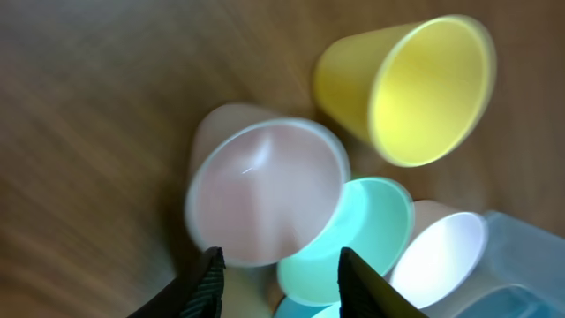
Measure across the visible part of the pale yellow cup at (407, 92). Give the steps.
True span ≈ 7.5 cm
Edges: (394, 26), (422, 164)
Apparent span = sqrt((422 - 394)^2 + (164 - 26)^2) = 141 px
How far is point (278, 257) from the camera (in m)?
0.147
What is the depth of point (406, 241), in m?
0.246
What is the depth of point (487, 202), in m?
0.355
